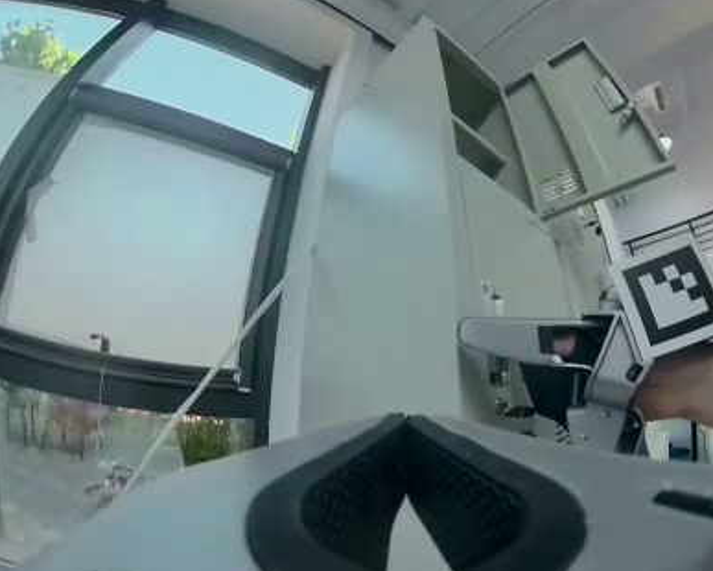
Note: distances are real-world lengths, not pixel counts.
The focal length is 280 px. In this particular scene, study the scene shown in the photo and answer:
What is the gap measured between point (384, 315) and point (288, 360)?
0.458 metres

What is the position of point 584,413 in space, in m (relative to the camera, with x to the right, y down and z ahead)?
(0.150, 0.089, 0.140)

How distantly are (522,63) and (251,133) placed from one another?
1.657 metres

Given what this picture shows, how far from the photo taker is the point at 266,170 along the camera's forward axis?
1037 millimetres

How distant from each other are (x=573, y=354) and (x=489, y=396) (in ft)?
0.347

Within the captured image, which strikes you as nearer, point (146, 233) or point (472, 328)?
point (472, 328)

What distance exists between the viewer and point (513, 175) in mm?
526

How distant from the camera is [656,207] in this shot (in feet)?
12.612

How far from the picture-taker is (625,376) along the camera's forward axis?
0.111 m

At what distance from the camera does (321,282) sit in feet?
1.863

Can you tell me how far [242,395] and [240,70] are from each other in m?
1.400

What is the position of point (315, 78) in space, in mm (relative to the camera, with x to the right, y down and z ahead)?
(-246, -1077, 1276)

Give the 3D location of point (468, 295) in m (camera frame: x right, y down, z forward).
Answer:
(0.109, 0.010, 0.258)

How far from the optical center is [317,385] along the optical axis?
48.3 cm

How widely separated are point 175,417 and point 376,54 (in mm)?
1605

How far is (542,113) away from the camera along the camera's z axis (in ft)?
1.548

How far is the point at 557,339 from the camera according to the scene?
0.508 feet

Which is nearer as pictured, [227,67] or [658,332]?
[658,332]

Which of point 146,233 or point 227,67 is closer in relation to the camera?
point 146,233

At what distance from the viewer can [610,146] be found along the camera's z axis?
0.339m

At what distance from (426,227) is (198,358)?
74.4 cm

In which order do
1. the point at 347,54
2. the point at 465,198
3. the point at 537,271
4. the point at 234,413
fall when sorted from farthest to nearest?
the point at 347,54 > the point at 234,413 > the point at 537,271 > the point at 465,198

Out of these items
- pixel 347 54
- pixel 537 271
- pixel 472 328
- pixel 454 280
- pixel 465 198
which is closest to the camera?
pixel 472 328
